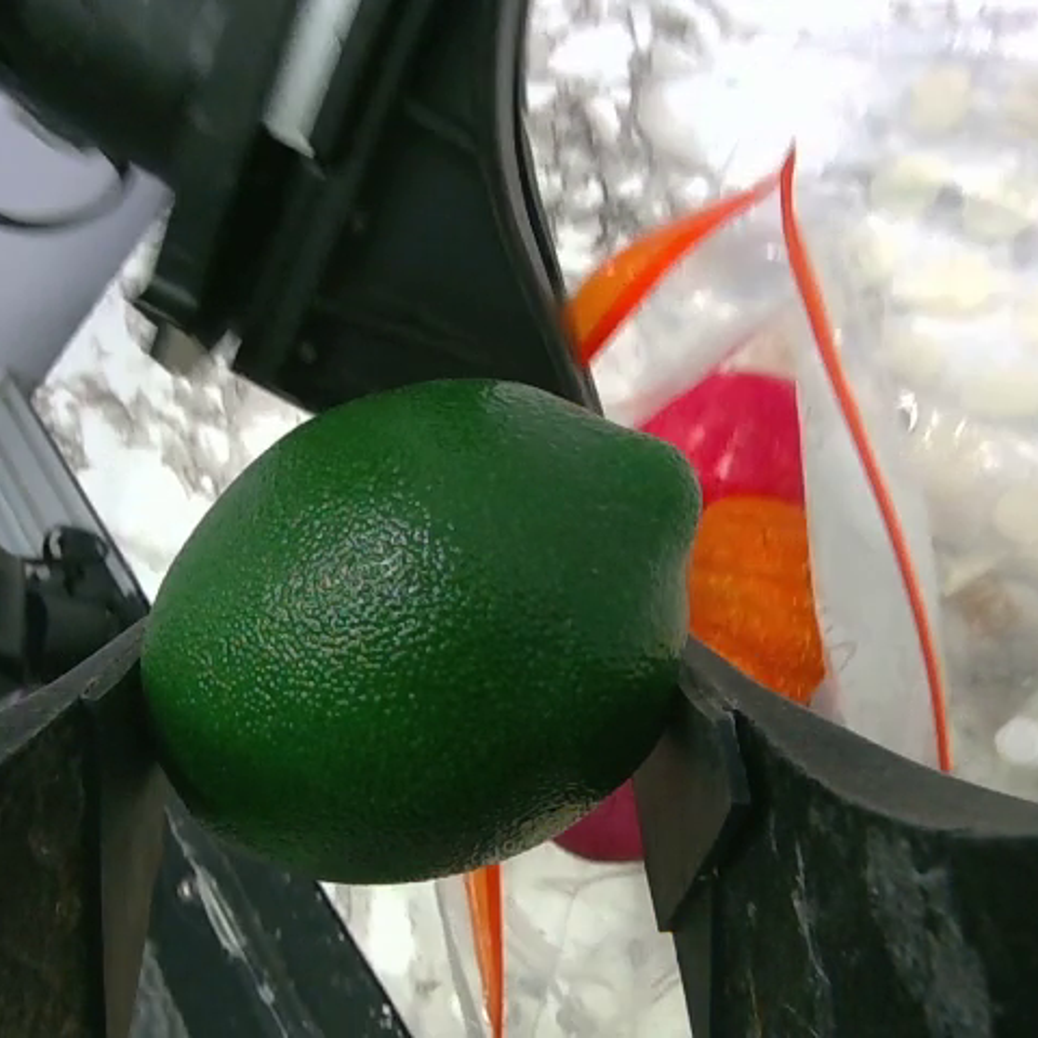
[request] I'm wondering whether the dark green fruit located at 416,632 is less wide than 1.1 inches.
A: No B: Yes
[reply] A
